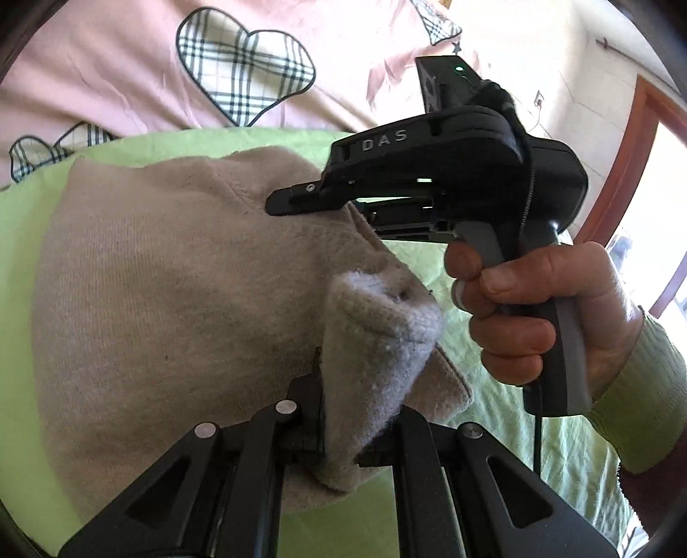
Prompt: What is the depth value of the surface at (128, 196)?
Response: The z-distance from the camera to the surface at (128, 196) is 13.7 cm.

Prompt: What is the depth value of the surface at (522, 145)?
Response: The z-distance from the camera to the surface at (522, 145) is 8.0 cm.

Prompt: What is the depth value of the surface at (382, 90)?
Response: The z-distance from the camera to the surface at (382, 90) is 35.8 cm.

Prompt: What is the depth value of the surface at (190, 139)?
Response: The z-distance from the camera to the surface at (190, 139) is 25.5 cm.

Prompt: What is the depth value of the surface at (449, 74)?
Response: The z-distance from the camera to the surface at (449, 74) is 9.9 cm.

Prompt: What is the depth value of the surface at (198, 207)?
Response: The z-distance from the camera to the surface at (198, 207) is 16.3 cm.

